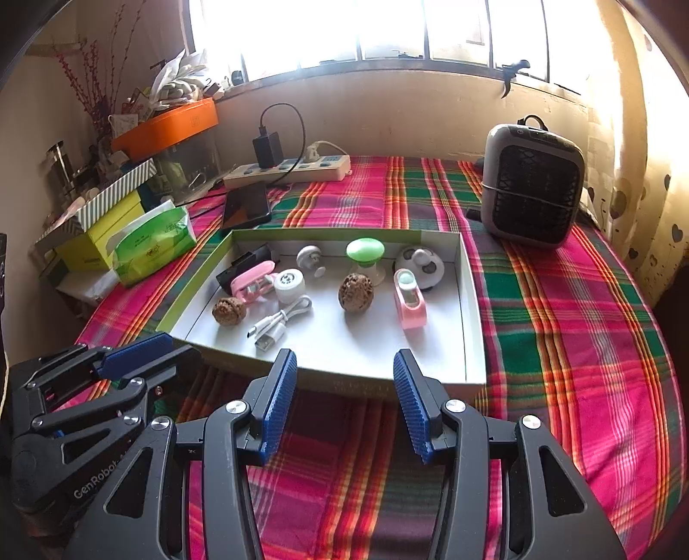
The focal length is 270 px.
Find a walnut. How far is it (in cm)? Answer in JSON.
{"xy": [355, 294], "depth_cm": 19.9}
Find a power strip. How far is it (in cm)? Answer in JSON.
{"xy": [328, 168], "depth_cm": 41.5}
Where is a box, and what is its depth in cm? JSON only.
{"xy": [345, 353], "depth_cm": 19.1}
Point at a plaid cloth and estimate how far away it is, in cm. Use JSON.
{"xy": [328, 508], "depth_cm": 11.4}
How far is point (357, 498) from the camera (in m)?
0.117
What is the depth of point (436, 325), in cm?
19.6
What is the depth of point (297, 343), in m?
0.201
